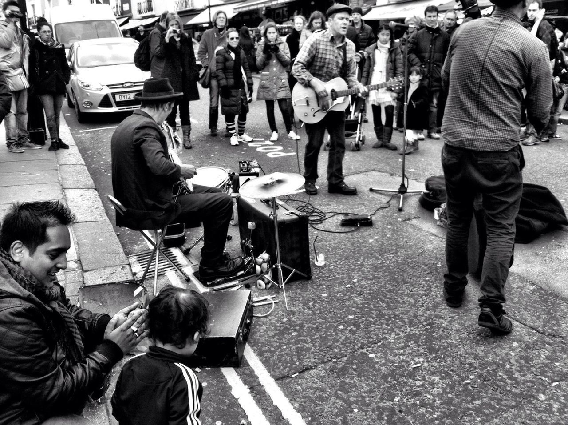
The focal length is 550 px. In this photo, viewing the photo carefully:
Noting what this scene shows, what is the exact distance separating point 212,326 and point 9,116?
6.16 m

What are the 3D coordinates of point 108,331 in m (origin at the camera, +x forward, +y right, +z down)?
(2.45, -0.78, 0.53)

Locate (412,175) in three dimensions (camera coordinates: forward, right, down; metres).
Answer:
(7.37, 1.72, -0.49)

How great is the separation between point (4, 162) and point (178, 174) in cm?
464

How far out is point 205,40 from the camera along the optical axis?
379 inches

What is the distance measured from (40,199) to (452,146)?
181 inches

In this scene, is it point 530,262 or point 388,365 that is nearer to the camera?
point 388,365

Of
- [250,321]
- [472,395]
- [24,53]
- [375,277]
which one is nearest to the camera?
[472,395]

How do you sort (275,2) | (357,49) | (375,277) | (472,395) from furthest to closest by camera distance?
(275,2) → (357,49) → (375,277) → (472,395)

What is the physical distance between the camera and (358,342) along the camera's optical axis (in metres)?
3.69

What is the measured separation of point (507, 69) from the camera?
348cm

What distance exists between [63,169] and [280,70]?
380 cm

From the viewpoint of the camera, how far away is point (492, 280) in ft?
11.9

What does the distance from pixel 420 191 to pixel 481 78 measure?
2.92 metres

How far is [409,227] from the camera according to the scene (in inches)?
221

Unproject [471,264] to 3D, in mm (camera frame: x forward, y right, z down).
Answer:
(4434, 1510, 419)

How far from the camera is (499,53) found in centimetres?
346

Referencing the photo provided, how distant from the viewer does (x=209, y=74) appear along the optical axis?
932 cm

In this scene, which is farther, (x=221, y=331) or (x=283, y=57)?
(x=283, y=57)

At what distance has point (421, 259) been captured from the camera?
489cm

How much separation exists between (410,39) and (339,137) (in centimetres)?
340

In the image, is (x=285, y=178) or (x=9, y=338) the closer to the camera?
(x=9, y=338)

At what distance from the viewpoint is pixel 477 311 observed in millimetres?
4004
